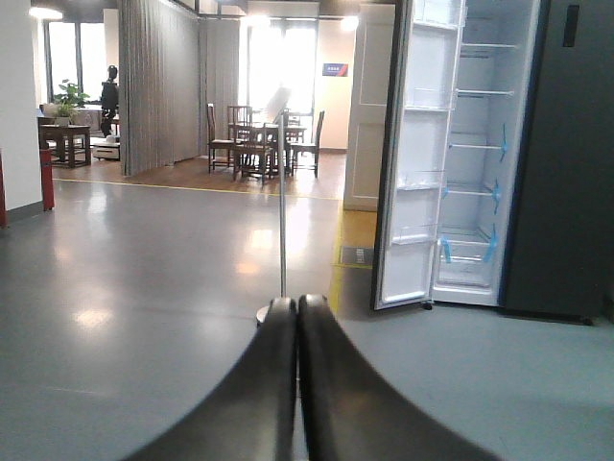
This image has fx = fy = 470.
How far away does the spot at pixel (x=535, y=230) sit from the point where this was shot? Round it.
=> 2.41 meters
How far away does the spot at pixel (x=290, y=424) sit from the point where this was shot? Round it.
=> 0.07 meters
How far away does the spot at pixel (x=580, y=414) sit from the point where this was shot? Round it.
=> 1.67 meters
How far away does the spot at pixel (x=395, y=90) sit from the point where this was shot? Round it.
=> 2.16 meters
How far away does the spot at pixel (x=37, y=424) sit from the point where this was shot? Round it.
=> 1.52 meters
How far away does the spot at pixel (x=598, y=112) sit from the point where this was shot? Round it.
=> 2.25 meters
